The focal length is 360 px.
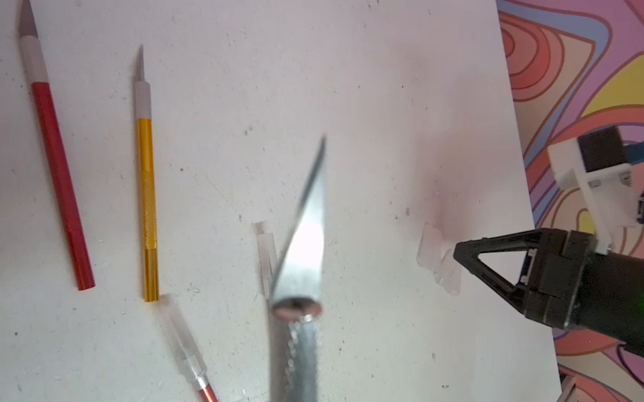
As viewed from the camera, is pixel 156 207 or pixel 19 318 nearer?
pixel 19 318

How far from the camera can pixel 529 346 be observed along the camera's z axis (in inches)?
20.07

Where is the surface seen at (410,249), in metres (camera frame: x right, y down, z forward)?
(0.083, 0.044, 0.353)

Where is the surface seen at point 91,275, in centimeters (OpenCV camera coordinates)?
(-11.2, 3.4, 16.3)

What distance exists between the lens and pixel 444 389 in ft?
1.191

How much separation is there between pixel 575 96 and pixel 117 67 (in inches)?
24.39

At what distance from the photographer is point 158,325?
0.185 m

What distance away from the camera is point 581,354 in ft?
1.987

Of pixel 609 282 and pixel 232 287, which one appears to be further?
pixel 609 282

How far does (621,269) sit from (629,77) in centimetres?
37.6

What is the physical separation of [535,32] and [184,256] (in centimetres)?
63.1

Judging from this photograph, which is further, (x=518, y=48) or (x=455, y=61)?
(x=518, y=48)

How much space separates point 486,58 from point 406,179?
268 mm

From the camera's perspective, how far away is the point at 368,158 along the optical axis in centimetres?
32.7

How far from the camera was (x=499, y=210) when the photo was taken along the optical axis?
1.626 feet

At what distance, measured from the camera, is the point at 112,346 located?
169 millimetres

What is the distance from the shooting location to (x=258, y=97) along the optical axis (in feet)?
0.831

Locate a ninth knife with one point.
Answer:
(295, 364)
